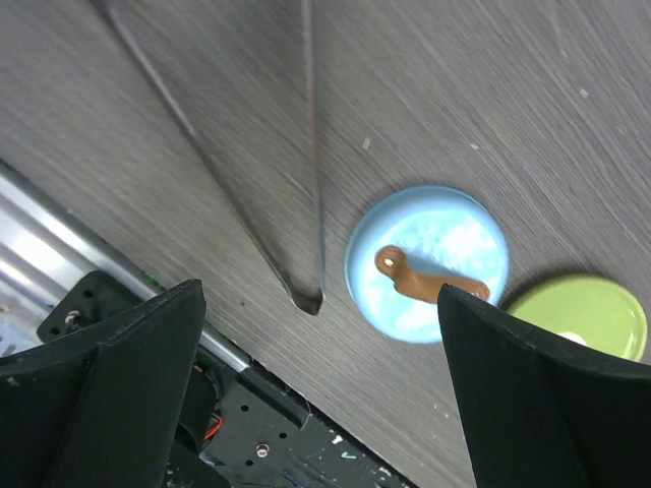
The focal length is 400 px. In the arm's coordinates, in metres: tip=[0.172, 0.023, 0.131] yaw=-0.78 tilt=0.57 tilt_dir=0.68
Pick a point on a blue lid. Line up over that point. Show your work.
Blue lid: pixel (449, 236)
Where the gripper would land: (309, 214)
Offset right in the image ≈ 0.086 m
Offset up in the image ≈ -0.008 m
Image right, in the arm's axes = (cos(yaw), sin(yaw)) = (cos(-0.78), sin(-0.78)) = (0.711, -0.703)
Image up, in the arm's axes = (-sin(yaw), cos(yaw)) = (0.703, 0.711)
Move = offset right × image right + offset up × image up = 0.086 × (0.711, -0.703) + (-0.008) × (0.703, 0.711) = (0.056, -0.066) m
New position = tip + move = (0.172, 0.023) + (0.056, -0.066) = (0.228, -0.043) m
Length of the move = √(0.056² + (-0.066)²) = 0.087 m
Lined up before moving (within 0.02 m)? 0.087 ≥ 0.02, so no
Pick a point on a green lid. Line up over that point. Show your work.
Green lid: pixel (591, 310)
Where the gripper would land: (309, 214)
Offset right in the image ≈ 0.203 m
Offset up in the image ≈ -0.068 m
Image right, in the arm's axes = (cos(yaw), sin(yaw)) = (cos(-0.78), sin(-0.78)) = (0.711, -0.703)
Image up, in the arm's axes = (-sin(yaw), cos(yaw)) = (0.703, 0.711)
Move = offset right × image right + offset up × image up = 0.203 × (0.711, -0.703) + (-0.068) × (0.703, 0.711) = (0.097, -0.191) m
New position = tip + move = (0.172, 0.023) + (0.097, -0.191) = (0.269, -0.168) m
Length of the move = √(0.097² + (-0.191)²) = 0.214 m
Lined up before moving (within 0.02 m)? 0.214 ≥ 0.02, so no
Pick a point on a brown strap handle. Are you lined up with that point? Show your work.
Brown strap handle: pixel (417, 285)
Where the gripper would land: (309, 214)
Offset right in the image ≈ 0.063 m
Offset up in the image ≈ -0.034 m
Image right, in the arm's axes = (cos(yaw), sin(yaw)) = (cos(-0.78), sin(-0.78)) = (0.711, -0.703)
Image up, in the arm's axes = (-sin(yaw), cos(yaw)) = (0.703, 0.711)
Move = offset right × image right + offset up × image up = 0.063 × (0.711, -0.703) + (-0.034) × (0.703, 0.711) = (0.021, -0.068) m
New position = tip + move = (0.172, 0.023) + (0.021, -0.068) = (0.193, -0.045) m
Length of the move = √(0.021² + (-0.068)²) = 0.071 m
Lined up (within 0.02 m)? 0.071 ≥ 0.02, so no
